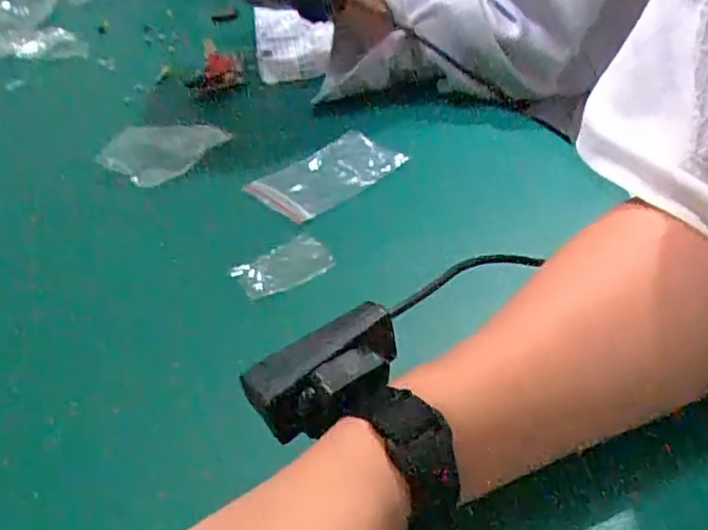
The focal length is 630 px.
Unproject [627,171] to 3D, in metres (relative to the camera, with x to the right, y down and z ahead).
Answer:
(0.143, -0.049, 0.330)

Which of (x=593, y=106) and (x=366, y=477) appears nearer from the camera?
(x=366, y=477)

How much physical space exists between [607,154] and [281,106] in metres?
0.422

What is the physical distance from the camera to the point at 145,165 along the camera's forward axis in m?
0.518

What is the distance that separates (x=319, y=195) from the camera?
1.604 ft

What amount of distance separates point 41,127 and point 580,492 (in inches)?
26.45

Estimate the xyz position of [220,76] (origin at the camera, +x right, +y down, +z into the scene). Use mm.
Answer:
(-136, -192, 640)

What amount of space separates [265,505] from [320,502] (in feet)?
0.063

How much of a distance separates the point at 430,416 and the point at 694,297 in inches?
5.95

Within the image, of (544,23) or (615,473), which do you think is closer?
(615,473)

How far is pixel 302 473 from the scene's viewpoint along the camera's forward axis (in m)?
0.229

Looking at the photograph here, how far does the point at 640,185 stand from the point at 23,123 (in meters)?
0.653

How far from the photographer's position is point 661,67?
0.332 meters

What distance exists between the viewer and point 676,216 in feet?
1.012

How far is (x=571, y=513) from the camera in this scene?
0.278m

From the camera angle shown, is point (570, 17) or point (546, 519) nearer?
point (546, 519)

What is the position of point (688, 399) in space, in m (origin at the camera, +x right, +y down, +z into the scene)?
(0.159, 0.064, 0.301)

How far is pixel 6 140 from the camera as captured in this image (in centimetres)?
73.7

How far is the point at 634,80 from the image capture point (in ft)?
1.124

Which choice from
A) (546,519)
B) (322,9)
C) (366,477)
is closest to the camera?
(366,477)

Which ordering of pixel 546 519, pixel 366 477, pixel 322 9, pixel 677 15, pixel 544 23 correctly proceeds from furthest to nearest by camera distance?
1. pixel 322 9
2. pixel 544 23
3. pixel 677 15
4. pixel 546 519
5. pixel 366 477

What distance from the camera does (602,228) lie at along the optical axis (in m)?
0.325

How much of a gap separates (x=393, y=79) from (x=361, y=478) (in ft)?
1.661
